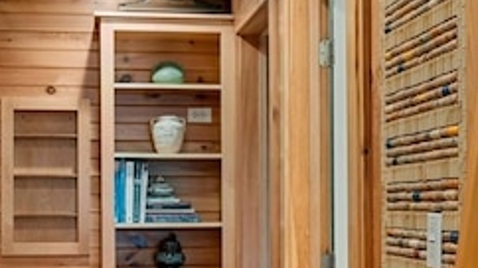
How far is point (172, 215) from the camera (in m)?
4.117
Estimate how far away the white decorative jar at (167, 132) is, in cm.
409.4
